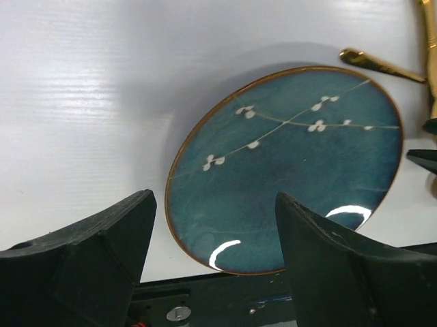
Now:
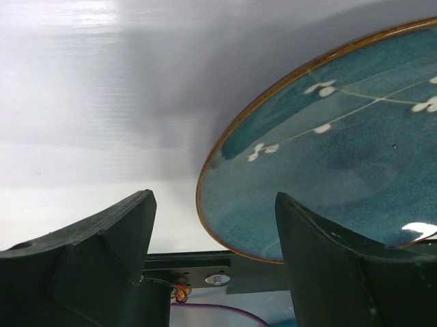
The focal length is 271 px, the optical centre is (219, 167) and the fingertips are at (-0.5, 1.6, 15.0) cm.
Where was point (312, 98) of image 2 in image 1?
[241, 119]
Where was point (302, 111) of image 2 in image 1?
[236, 129]
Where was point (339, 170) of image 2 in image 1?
[272, 180]
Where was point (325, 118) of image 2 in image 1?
[253, 136]
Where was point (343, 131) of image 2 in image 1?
[268, 147]
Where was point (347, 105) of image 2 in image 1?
[266, 126]
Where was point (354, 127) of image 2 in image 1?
[274, 144]
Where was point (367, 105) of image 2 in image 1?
[279, 127]
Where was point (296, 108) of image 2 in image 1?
[232, 126]
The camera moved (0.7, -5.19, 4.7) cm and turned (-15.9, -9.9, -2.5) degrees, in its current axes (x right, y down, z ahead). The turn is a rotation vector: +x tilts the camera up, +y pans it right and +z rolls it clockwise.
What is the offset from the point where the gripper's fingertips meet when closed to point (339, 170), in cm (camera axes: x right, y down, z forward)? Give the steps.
In image 1: (272, 180)
Lens distortion: small
With the camera's turn undone = (272, 180) rotated by (15.9, 9.9, 2.5) degrees = (326, 106)
Shift in y = 106 - 170 = -64 px
Pixels from centre = 106 - 167 = -61 px
Depth = (focal length · move down - pixels from centre · move ahead) / shift = (271 · (-5.19) - (-61) · 4.7) / (-64) = (-1406.49 - (-286.7)) / (-64) = -1119.79 / (-64) = 17.5 cm
Right of the camera = (x - centre x) · depth / focal length = (339 - 219) · 17.5 / 271 = 7.7 cm
Down from the camera = (y - centre y) · depth / focal length = (170 - 167) · 17.5 / 271 = 0.2 cm
Offset = (right, down, depth) - fingertips = (7.7, 0.2, 17.5) - (-0.5, 1.6, 15.0) = (8.2, -1.4, 2.5) cm
Between the fingers? no
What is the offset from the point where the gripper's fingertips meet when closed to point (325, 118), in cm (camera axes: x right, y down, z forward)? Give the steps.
In image 1: (253, 136)
Lens distortion: small
With the camera's turn undone = (253, 136) rotated by (15.9, 9.9, 2.5) degrees = (310, 55)
Shift in y = 55 - 118 = -63 px
Pixels from centre = 55 - 167 = -112 px
Depth = (focal length · move down - pixels from centre · move ahead) / shift = (271 · (-5.19) - (-112) · 4.7) / (-63) = (-1406.49 - (-526.4)) / (-63) = -880.09 / (-63) = 14.0 cm
Right of the camera = (x - centre x) · depth / focal length = (325 - 219) · 14.0 / 271 = 5.5 cm
Down from the camera = (y - centre y) · depth / focal length = (118 - 167) · 14.0 / 271 = -2.5 cm
Offset = (right, down, depth) - fingertips = (5.5, -2.5, 14.0) - (-0.5, 1.6, 15.0) = (6.0, -4.1, -1.0) cm
Between the fingers? no
